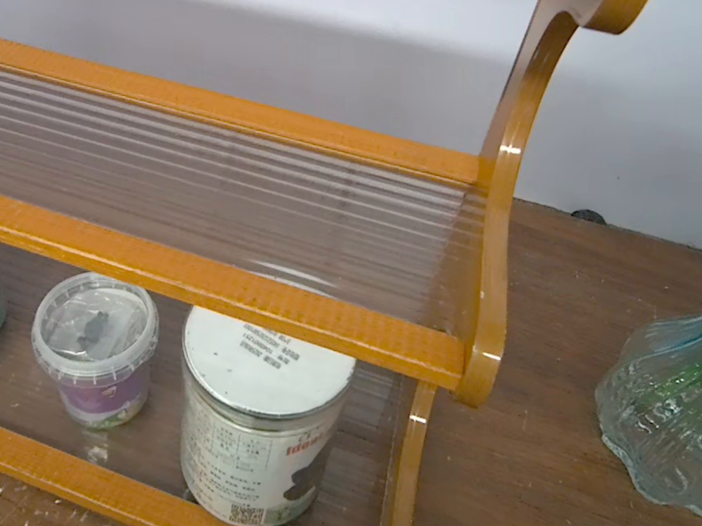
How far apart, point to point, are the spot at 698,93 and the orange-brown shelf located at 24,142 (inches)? 20.0 inches
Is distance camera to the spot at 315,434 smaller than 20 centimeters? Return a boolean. False
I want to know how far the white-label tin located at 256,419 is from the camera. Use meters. 0.261 meters
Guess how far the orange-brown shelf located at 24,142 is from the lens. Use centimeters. 29.9 centimeters
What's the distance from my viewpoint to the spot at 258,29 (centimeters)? 56.0 centimeters
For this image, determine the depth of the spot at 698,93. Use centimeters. 53.4 centimeters
